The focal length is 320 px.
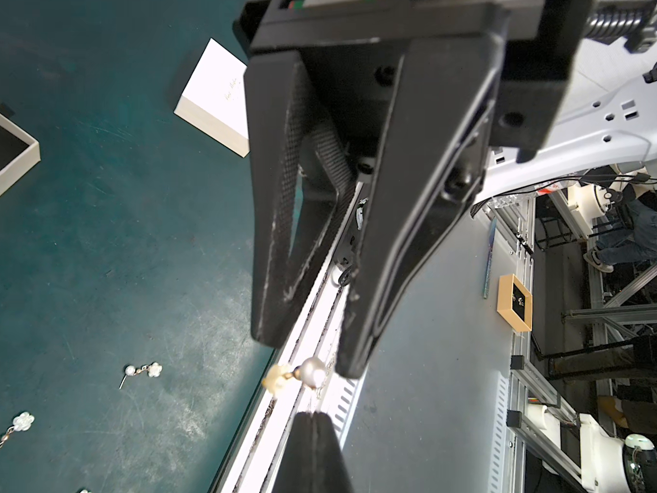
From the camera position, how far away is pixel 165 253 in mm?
321

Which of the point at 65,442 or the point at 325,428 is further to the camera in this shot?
the point at 65,442

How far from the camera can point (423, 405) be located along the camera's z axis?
50.6cm

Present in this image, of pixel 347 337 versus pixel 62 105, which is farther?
pixel 62 105

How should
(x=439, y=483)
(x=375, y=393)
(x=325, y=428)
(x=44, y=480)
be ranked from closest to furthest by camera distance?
(x=325, y=428) < (x=44, y=480) < (x=375, y=393) < (x=439, y=483)

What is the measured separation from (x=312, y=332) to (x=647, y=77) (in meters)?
0.416

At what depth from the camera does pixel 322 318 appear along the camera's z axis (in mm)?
427

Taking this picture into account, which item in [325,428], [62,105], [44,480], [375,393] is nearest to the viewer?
[325,428]

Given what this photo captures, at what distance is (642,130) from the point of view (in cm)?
32.3

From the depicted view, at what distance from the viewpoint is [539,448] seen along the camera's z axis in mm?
676

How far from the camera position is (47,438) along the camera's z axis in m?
0.238

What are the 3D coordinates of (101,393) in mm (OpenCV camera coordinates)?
(-194, 118, 265)

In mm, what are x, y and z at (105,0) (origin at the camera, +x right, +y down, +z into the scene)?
(-242, -250, 339)

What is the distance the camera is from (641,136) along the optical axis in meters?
0.324

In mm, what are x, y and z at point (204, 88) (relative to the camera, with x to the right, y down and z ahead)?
(-138, -164, 352)

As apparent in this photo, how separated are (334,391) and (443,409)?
0.756 ft

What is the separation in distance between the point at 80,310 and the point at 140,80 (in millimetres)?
234

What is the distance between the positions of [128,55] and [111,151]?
0.110m

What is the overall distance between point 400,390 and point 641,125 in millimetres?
396

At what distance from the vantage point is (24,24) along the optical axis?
28.8cm

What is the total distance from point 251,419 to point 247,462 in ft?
0.125

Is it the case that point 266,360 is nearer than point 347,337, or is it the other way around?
point 347,337

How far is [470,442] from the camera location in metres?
0.560
